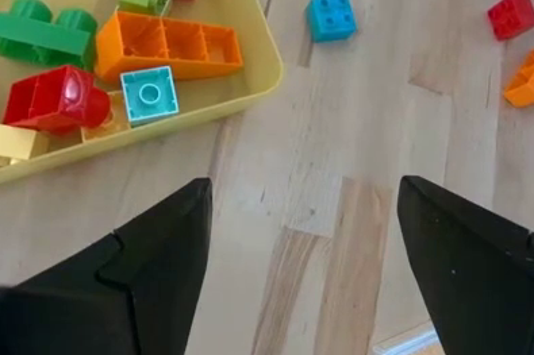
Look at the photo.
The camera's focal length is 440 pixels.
Q: How much should the claw move across and up or down to aim at the green block at (37, 41)? A rough figure will do.
A: Translate 17 cm to the left and 0 cm up.
Q: For the small blue block at (148, 84), what's the left/right correction for the gripper? A rough figure will do.
A: That's 9 cm to the left.
